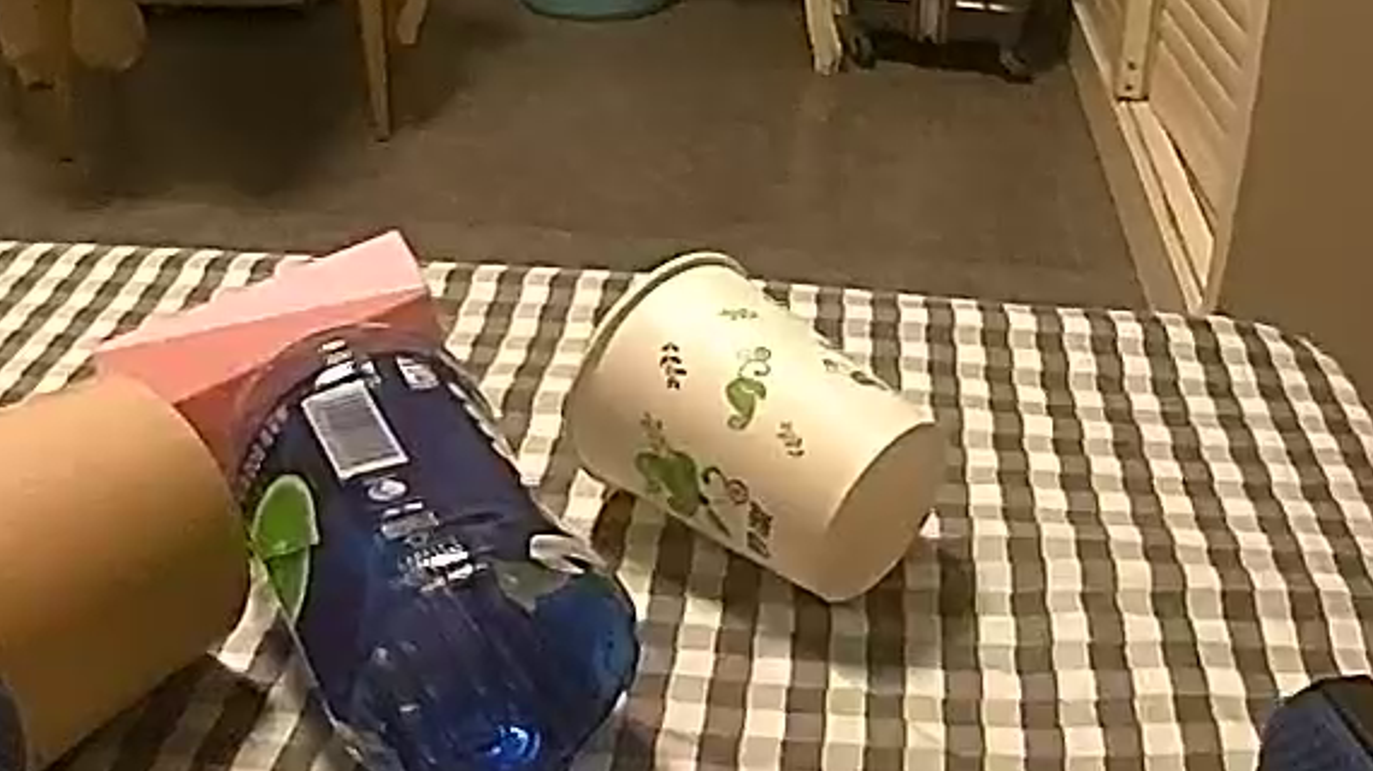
If x runs from the photo's left edge rightward, is the blue bottle near (468, 644)'s x minus the brown paper cup near (66, 545)'s x positive?

yes

If the blue bottle near (468, 644) is tapped gently on its left side as the camera sees it, so it shifts a bit, are the white printed paper cup near (709, 405) and the blue bottle near (468, 644) further apart or closer together afterwards?

closer together

Cropping slivers off the image's lower edge, which object is lost sooner, the blue bottle near (468, 644) or the white printed paper cup near (709, 405)?

the blue bottle

To set a cup down right next to the brown paper cup near (66, 545), which side of the image should it go on, left or right?

left

